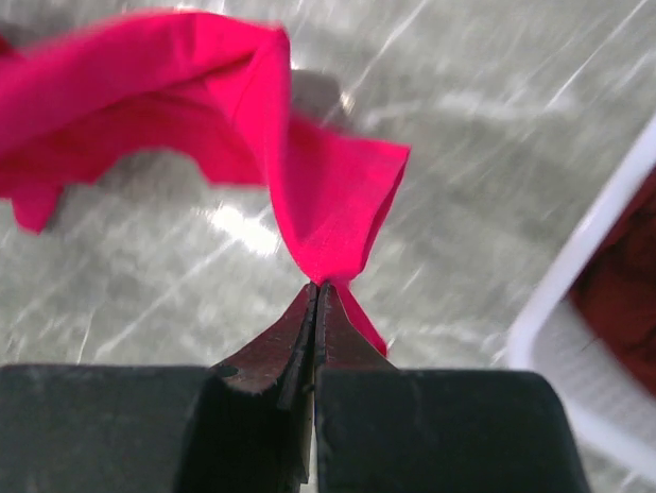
Prompt: What is the distance between the camera and pixel (562, 342)?
1) 0.538 m
2) 1.018 m
3) 0.284 m
Response: 3)

Prompt: Depth of pixel (592, 180) from the viewer?
1) 0.444 m
2) 0.302 m
3) 0.205 m
Response: 2)

Prompt: Depth of pixel (69, 96) from the viewer?
1) 0.079 m
2) 0.191 m
3) 0.123 m
4) 0.297 m
Response: 4)

Prompt: What's the camera's distance to pixel (639, 92)?
1) 0.285 m
2) 0.456 m
Response: 1)

Prompt: What's the depth of pixel (470, 139) in this frame?
1) 0.525 m
2) 0.876 m
3) 0.188 m
4) 0.314 m
Response: 4)

Prompt: Please tell me the depth of pixel (523, 252) as seen from the camera.
1) 0.321 m
2) 0.152 m
Response: 1)

Prompt: Estimate the true distance between pixel (523, 252) and pixel (69, 96).
1) 0.356 m
2) 0.761 m
3) 1.113 m
4) 0.521 m
Response: 1)

Prompt: Tell me how far into the scene pixel (408, 317) sits, measured from the camera.
1) 0.351 m
2) 0.214 m
3) 0.574 m
Response: 1)

